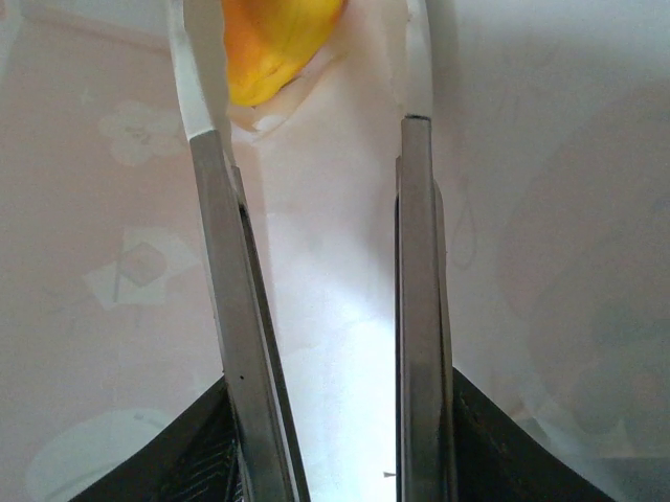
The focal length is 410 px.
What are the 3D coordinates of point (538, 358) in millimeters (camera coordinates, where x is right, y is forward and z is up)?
(72, 145, -39)

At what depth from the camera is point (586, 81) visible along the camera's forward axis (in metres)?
0.14

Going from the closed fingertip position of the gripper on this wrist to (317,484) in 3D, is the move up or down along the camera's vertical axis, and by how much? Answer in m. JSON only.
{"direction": "down", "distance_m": 0.083}

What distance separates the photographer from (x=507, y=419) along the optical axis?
66mm

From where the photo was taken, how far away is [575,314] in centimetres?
13.9

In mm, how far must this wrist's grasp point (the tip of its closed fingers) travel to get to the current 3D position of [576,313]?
92

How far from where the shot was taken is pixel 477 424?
0.220ft

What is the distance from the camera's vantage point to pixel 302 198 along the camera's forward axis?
0.21 m

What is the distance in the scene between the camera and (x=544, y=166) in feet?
0.48

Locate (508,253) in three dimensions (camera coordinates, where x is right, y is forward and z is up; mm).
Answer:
(64, 152, -2)

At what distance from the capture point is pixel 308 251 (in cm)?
20.6

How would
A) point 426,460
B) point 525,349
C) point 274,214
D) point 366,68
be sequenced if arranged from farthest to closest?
point 274,214 → point 366,68 → point 525,349 → point 426,460

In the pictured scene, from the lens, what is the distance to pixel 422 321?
3.27 inches

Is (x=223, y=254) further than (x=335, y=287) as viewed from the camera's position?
No

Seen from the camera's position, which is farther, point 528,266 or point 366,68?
point 366,68

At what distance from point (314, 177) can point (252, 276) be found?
0.403ft

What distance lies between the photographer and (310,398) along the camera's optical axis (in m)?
0.20

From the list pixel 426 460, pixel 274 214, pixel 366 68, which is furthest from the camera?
pixel 274 214

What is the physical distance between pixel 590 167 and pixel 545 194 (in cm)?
1.6

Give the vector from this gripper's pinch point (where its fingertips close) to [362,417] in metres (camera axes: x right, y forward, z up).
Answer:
(0.011, 0.091, -0.044)

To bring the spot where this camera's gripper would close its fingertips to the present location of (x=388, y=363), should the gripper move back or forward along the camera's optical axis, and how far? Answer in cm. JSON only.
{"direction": "forward", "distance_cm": 8.3}

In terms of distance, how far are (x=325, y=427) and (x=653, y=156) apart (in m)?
0.17

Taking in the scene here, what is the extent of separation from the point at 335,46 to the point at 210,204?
131 millimetres

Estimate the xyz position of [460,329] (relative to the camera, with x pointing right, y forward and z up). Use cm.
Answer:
(4.9, 16.2, -3.2)

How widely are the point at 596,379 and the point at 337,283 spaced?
0.354ft

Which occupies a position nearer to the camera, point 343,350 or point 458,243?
point 458,243

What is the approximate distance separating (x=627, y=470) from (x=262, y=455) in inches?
4.84
